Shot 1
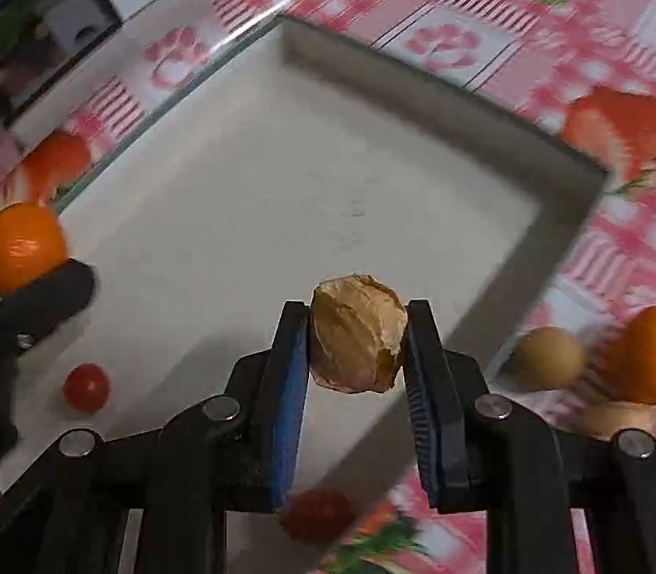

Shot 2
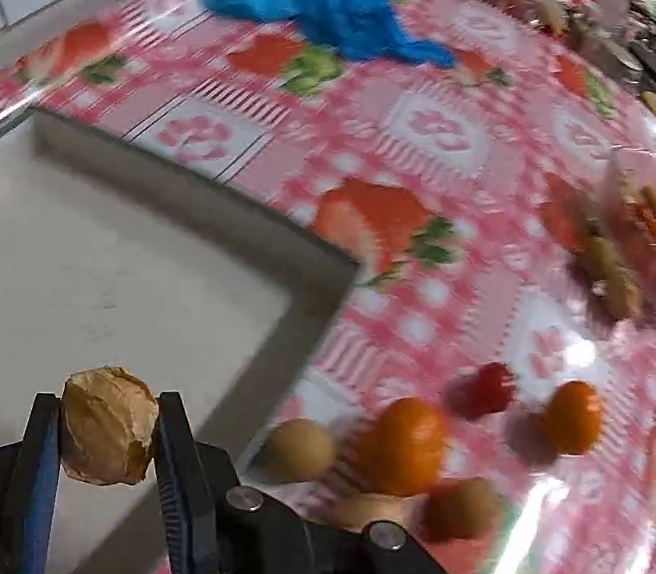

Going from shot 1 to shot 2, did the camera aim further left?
No
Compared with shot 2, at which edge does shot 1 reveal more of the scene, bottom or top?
Bottom
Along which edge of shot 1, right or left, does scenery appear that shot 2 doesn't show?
Left
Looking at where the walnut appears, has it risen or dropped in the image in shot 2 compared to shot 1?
Dropped
